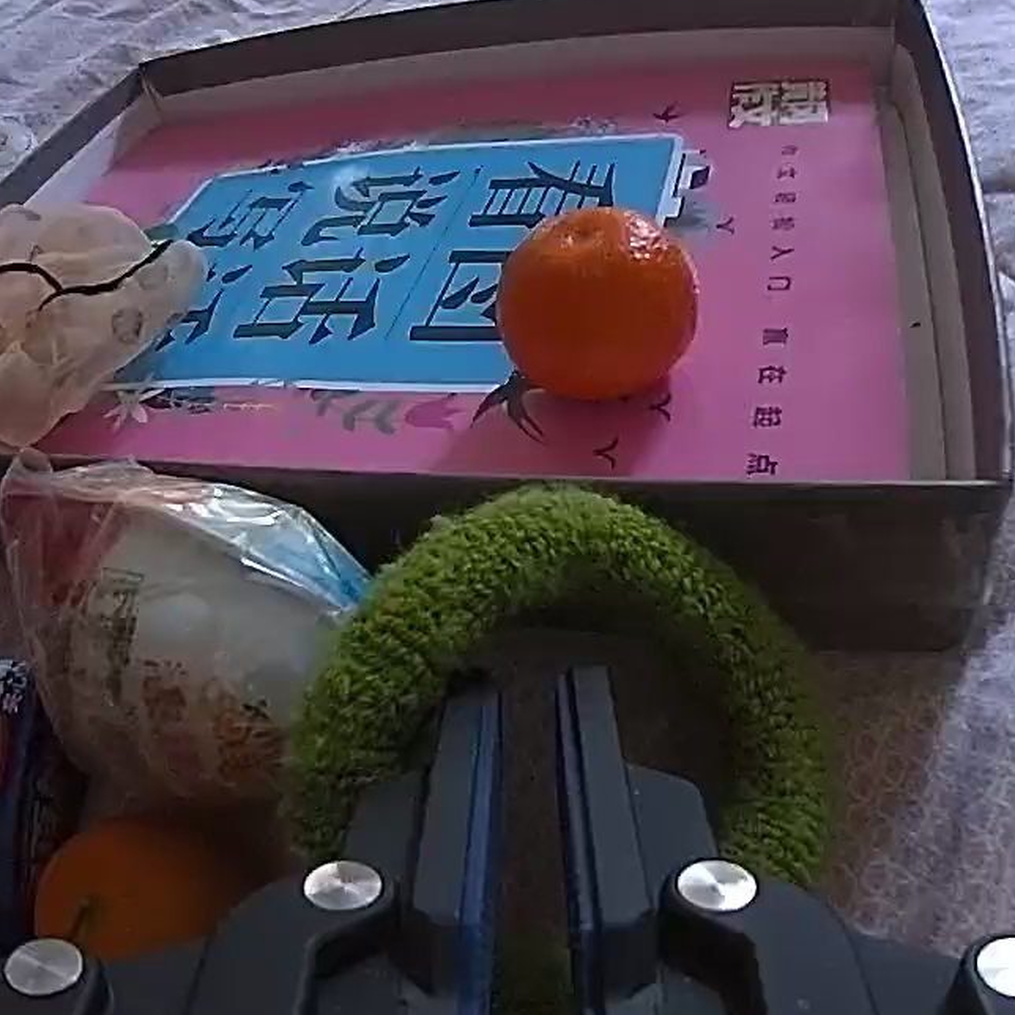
1. Cutting a strip off one side of this photo to lose the cream dotted fabric pouch but keep the mandarin orange @ (598, 304), which side should I cut, left or right?
A: left
B: right
A
2. After a 180-degree roll of the camera about its lens axis, is the mandarin orange @ (598, 304) pictured to the left or right of the cream dotted fabric pouch?
A: left
B: right
A
